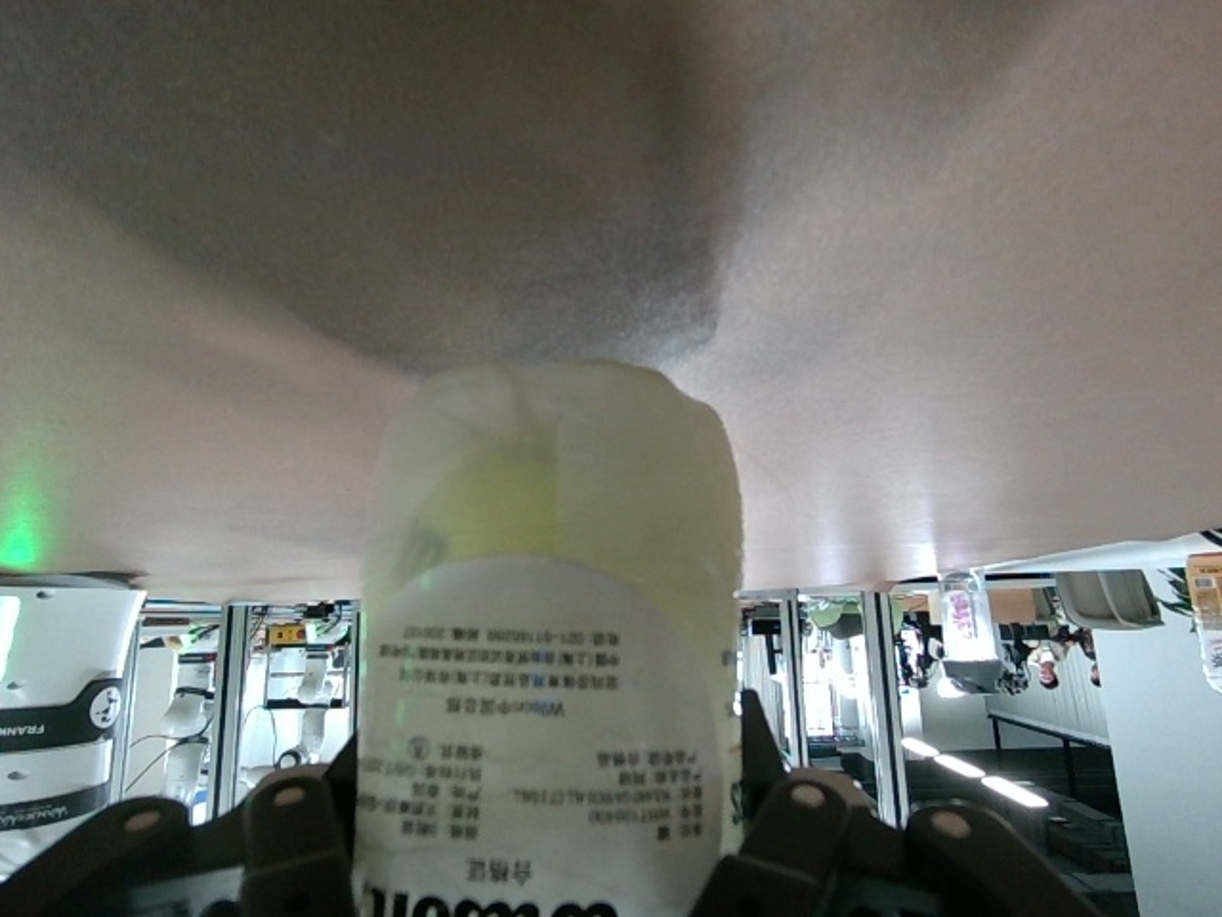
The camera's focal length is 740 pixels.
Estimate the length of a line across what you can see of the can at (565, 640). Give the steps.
Real span ≈ 6.1 cm
Edges: (364, 637), (734, 644)
Span in the image = √((734 − 364)² + (644 − 637)²) = 370 px
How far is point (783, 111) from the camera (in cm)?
8.2
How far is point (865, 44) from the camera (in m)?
0.073
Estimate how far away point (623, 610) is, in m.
0.113
